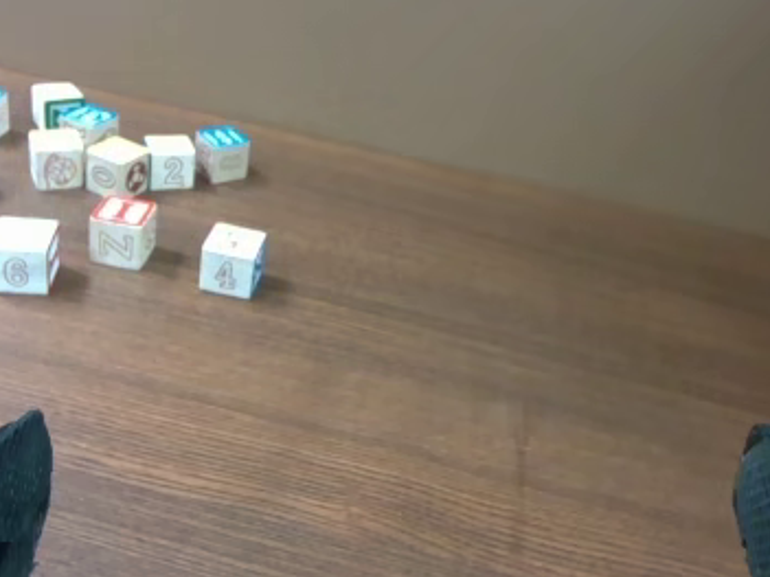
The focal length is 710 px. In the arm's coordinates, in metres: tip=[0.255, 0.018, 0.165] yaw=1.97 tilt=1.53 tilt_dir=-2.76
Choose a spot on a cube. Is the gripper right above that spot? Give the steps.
Cube: pixel (18, 244)
Spot straight below the gripper: below the image
Offset right in the image ≈ -0.167 m
Offset up in the image ≈ 0.243 m
Image right, in the arm's axes = (cos(yaw), sin(yaw)) = (cos(1.97), sin(1.97)) = (-0.389, 0.921)
Image up, in the arm's axes = (-sin(yaw), cos(yaw)) = (-0.921, -0.389)
Move = offset right * image right + offset up * image up = -0.167 * (-0.389, 0.921) + 0.243 * (-0.921, -0.389) = (-0.159, -0.248) m
Goal = tip + move = (0.255, 0.018) + (-0.159, -0.248) = (0.096, -0.230) m
Length of the move = sqrt((-0.159)^2 + (-0.248)^2) = 0.295 m
Lined up (within 0.02 m)? 0.295 >= 0.02, so no
